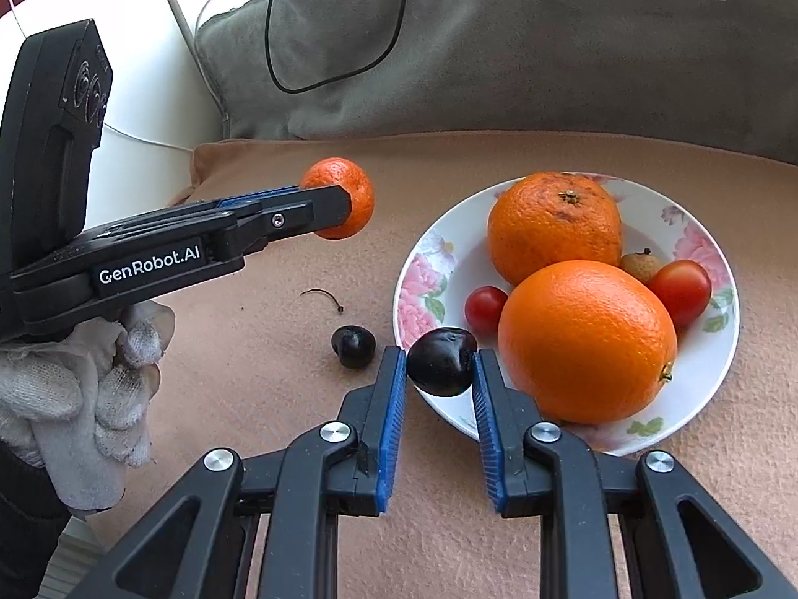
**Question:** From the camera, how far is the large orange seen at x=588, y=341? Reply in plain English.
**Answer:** Looks like 11.9 cm.

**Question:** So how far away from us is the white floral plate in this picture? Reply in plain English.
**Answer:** Depth: 22.4 cm.

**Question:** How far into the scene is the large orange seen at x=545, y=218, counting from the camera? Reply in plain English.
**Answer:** Its depth is about 17.3 cm.

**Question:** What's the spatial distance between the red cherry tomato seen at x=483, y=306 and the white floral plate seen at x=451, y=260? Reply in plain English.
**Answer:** Around 4.3 cm.

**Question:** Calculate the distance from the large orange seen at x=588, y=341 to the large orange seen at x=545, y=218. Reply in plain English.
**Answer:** My estimate is 7.2 cm.

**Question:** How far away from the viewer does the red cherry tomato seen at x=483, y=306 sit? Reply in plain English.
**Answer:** It's 19.1 cm away.

